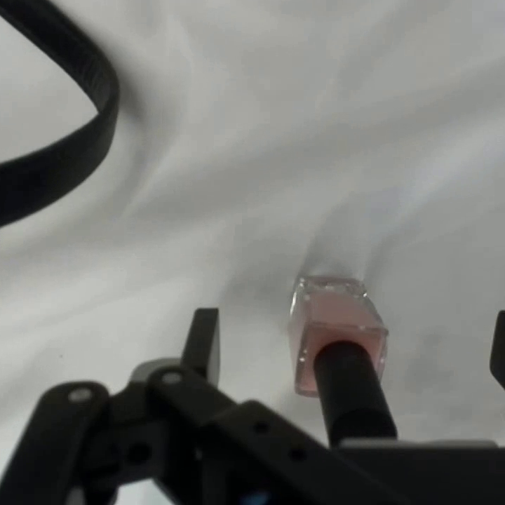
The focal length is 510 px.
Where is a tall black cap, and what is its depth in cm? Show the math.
Pixel: (353, 393)
Opposite edges: (320, 402), (381, 387)
Size in the image = √((381 - 320)² + (402 - 387)²) = 63 px
Actual size ≈ 1.8 cm
Depth = focal length · actual size / size in the image = 510 · 1.8 / 63 = 14.6 cm
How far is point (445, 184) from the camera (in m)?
0.187
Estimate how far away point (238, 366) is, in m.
0.210
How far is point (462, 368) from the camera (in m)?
0.210
